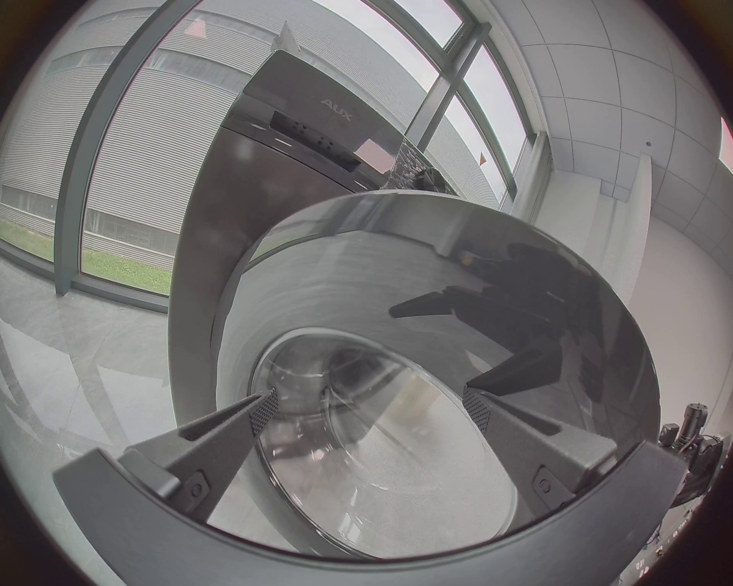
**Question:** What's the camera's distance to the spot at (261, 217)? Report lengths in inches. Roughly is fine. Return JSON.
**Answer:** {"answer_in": 8}

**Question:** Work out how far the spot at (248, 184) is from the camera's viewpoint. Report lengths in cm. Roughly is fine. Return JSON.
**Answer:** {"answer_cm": 18}

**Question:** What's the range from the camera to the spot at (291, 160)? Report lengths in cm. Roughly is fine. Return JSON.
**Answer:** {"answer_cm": 19}

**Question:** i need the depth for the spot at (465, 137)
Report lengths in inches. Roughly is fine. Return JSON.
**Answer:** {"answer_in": 46}

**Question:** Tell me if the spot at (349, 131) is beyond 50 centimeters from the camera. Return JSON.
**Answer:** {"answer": false}

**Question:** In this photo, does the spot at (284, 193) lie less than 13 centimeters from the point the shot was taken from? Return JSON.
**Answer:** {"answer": false}

